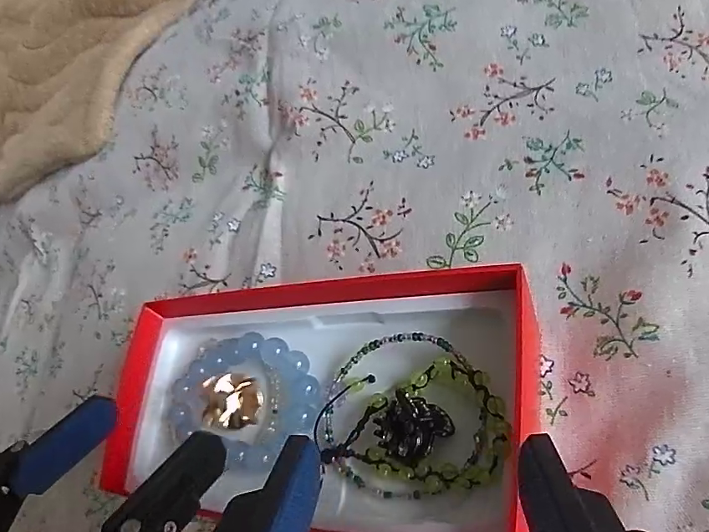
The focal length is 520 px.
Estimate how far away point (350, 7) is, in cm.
30.5
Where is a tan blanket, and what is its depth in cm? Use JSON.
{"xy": [21, 113], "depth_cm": 47.8}
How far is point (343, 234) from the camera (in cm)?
26.6
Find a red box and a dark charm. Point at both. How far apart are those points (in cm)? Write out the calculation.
Red box: at (476, 278), depth: about 17.7 cm
Dark charm: at (411, 422), depth: about 17.2 cm
Offset across the image: about 5.4 cm
Depth offset = 17.7 - 17.2 = 0.5 cm
Distance = sqrt(offset across the image^2 + depth offset^2) = sqrt(5.4^2 + 0.5^2) = 5.4 cm
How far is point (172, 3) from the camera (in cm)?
44.5
